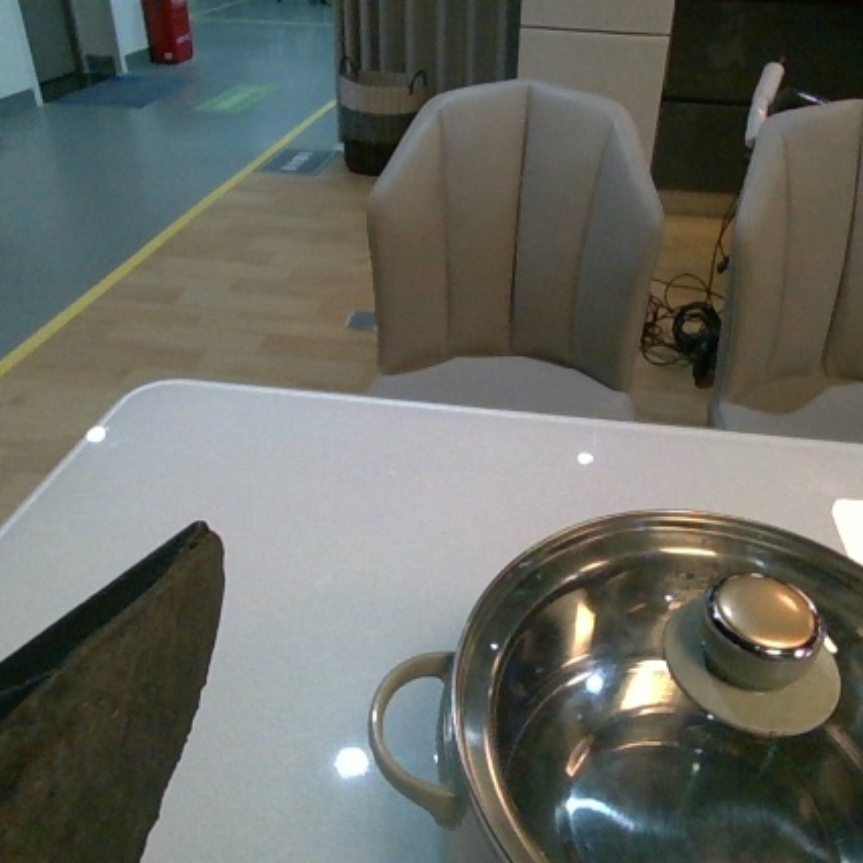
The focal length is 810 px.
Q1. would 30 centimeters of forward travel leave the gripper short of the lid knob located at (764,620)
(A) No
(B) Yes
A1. (A) No

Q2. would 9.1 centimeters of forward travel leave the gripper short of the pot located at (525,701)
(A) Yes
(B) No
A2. (A) Yes

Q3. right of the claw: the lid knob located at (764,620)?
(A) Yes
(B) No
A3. (A) Yes

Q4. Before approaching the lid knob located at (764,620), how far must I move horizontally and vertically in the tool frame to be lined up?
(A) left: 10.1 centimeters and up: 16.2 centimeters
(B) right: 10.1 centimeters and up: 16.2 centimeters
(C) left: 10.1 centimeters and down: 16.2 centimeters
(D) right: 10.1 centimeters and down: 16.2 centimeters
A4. (D) right: 10.1 centimeters and down: 16.2 centimeters

